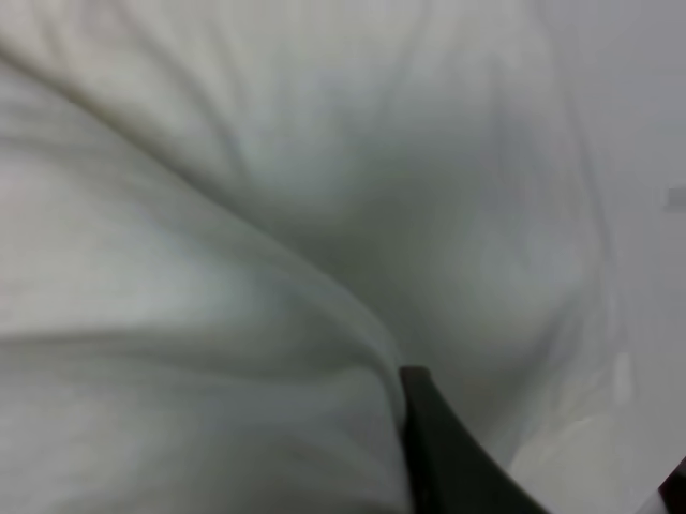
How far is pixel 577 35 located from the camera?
26.9 cm

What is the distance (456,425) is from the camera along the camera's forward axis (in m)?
0.10

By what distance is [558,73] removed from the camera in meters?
0.27

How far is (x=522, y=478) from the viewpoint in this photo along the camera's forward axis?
0.28m

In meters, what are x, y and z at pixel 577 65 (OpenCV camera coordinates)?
(0.094, -0.081, 0.270)

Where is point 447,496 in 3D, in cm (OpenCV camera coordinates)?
(1.2, 3.0, 8.2)

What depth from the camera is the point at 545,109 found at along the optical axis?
0.26 meters

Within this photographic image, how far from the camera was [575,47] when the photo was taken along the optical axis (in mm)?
269

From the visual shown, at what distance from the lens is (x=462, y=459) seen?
8.9 cm

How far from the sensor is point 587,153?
277 millimetres

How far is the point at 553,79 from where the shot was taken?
0.26 meters

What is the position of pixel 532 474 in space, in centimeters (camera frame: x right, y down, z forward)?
(7.9, 9.2, 28.3)
